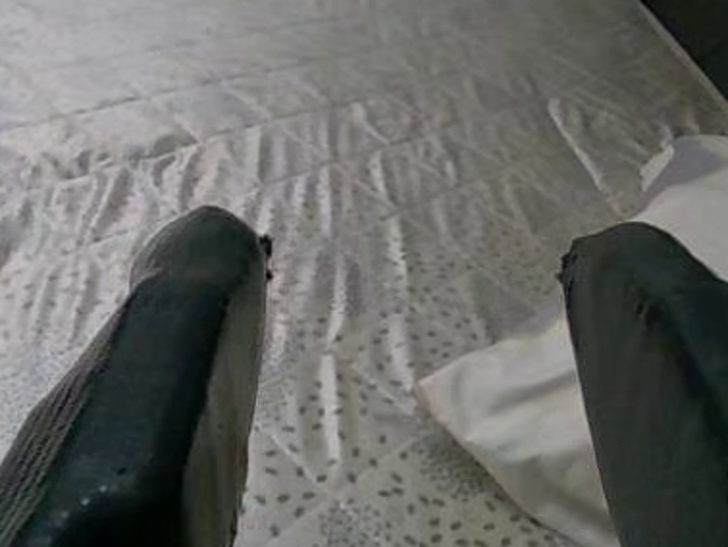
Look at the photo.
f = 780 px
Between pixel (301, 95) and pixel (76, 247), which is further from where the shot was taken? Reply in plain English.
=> That's pixel (301, 95).
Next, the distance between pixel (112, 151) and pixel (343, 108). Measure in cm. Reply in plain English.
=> I get 28.8 cm.
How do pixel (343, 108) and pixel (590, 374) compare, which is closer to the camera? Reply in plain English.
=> Pixel (590, 374), by the look of it.
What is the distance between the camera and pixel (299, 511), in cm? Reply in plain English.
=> Its depth is about 51.7 cm.
